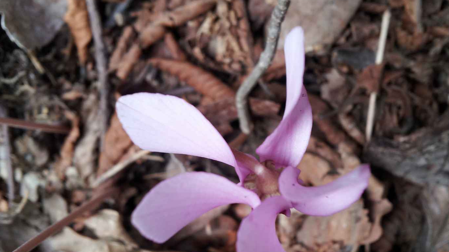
### Measured side to side, is the pink cyclamen flower larger than 67 mm? Write 1 for yes and 0 for no.
0

### How long is the cyclamen petal near (295,110) in actual size in millimetres?
It's 23 mm long.

### What's the z-distance of the cyclamen petal near (295,110) from the camera in millimetres?
It's 71 mm away.

